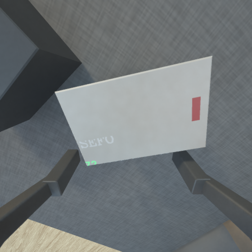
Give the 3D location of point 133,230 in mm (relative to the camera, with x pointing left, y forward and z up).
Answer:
(-19, 272, -251)

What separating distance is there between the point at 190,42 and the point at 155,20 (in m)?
0.046

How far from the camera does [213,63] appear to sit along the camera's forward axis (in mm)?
134

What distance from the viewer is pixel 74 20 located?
0.394 ft

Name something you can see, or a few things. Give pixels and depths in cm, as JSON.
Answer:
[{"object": "box", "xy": [140, 112], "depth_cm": 6.6}]

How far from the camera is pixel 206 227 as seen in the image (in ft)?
0.863

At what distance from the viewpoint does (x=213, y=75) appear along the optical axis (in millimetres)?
139

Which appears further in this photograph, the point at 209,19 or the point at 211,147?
the point at 211,147

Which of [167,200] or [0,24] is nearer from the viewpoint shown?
[0,24]

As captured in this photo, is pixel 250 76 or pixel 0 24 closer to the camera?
pixel 0 24

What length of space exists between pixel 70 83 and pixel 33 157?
145mm

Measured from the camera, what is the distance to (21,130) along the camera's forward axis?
172 millimetres

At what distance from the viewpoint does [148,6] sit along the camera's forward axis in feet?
0.377

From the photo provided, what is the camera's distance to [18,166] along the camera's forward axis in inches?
7.85

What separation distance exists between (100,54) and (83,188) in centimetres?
22.8

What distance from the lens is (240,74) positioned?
0.452 feet

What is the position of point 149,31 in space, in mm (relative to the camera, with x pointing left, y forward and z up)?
(-26, 123, 103)

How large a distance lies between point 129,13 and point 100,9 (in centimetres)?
3.1
